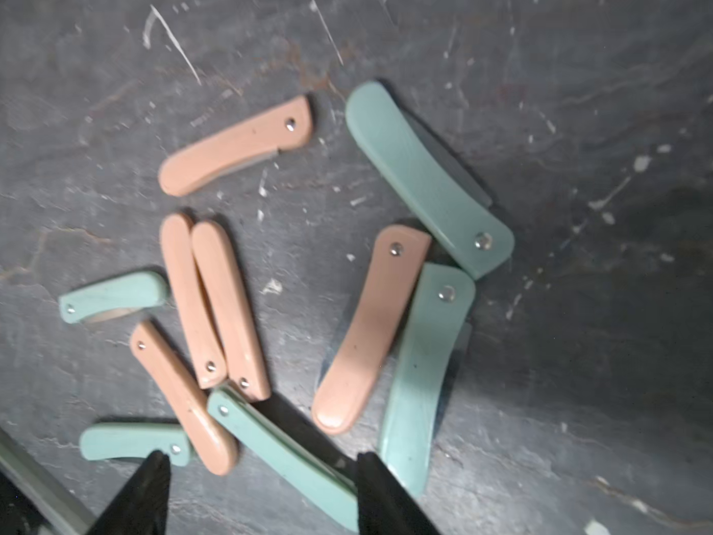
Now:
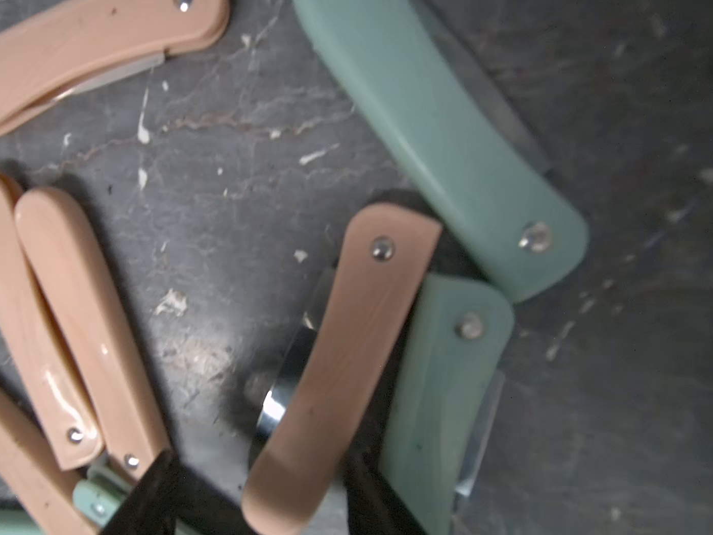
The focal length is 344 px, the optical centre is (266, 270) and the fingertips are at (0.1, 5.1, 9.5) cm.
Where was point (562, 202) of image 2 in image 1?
[498, 221]
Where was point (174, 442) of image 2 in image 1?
[269, 376]
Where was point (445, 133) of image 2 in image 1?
[429, 186]
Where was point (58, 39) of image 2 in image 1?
[224, 146]
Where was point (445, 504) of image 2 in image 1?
[433, 402]
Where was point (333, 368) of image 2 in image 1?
[368, 320]
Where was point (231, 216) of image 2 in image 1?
[310, 235]
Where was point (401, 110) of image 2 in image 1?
[404, 175]
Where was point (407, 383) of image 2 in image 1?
[410, 328]
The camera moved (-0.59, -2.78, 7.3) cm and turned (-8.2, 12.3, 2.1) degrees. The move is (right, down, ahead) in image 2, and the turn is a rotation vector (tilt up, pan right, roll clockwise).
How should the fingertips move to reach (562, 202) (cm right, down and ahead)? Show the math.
In image 1: (498, 221)
Lens distortion: small
With the camera's turn undone = (498, 221) rotated by (8.2, -12.3, -2.1) degrees = (405, 171)
Disparity in x = 405 - 562 = -157 px
Pixels from centre = 405 - 266 = 139 px
Depth = (focal length * move right - pixels from centre * move ahead) / disparity = (344 * (-0.59) - 139 * 7.3) / (-157) = (-202.96 - 1014.7) / (-157) = -1217.66 / (-157) = 7.8 cm
Right of the camera = (x - centre x) * depth / focal length = (562 - 266) * 7.8 / 344 = 6.7 cm
Down from the camera = (y - centre y) * depth / focal length = (202 - 270) * 7.8 / 344 = -1.5 cm
From the fingertips = (right, down, depth) - fingertips = (6.7, -1.5, 7.8) - (0.1, 5.1, 9.5) = (6.6, -6.6, -1.7) cm
Would the fingertips close on that exact spot? no
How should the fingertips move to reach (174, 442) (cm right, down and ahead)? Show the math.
In image 1: (269, 376)
Lens distortion: small
With the camera's turn undone = (269, 376) rotated by (8.2, -12.3, -2.1) degrees = (198, 327)
Disparity in y = 327 - 442 = -115 px
Pixels from centre = 327 - 270 = 57 px
Depth = (focal length * move down - pixels from centre * move ahead) / disparity = (344 * (-2.78) - 57 * 7.3) / (-115) = (-956.32 - 416.1) / (-115) = -1372.42 / (-115) = 11.9 cm
Right of the camera ~ -3.2 cm
Down from the camera ~ 5.5 cm
From the fingertips = (right, down, depth) - fingertips = (-3.2, 5.5, 11.9) - (0.1, 5.1, 9.5) = (-3.3, 0.4, 2.4) cm
Would the fingertips close on that exact spot? no
